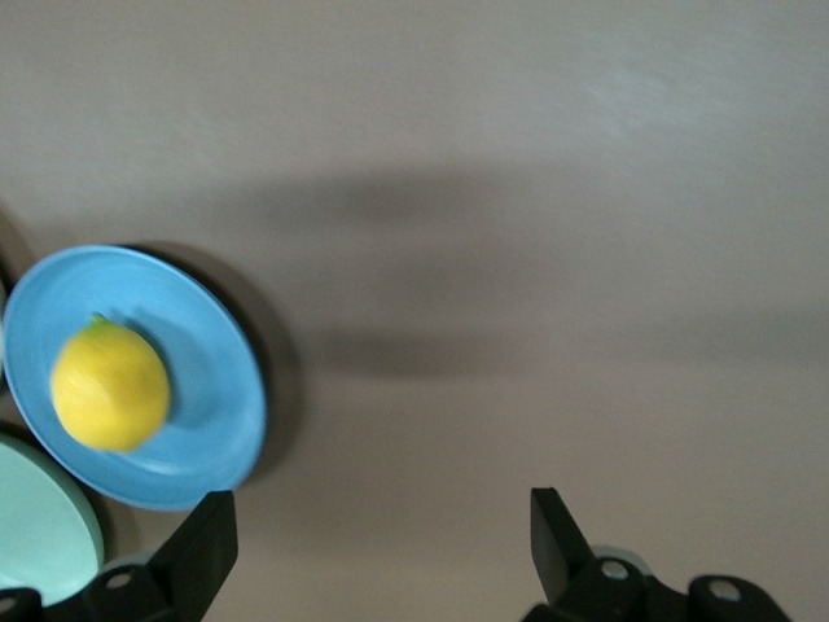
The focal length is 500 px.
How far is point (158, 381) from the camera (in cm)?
33.9
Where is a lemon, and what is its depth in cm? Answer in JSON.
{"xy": [110, 385], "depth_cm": 31.0}
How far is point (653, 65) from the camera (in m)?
0.254
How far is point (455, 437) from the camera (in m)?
0.339
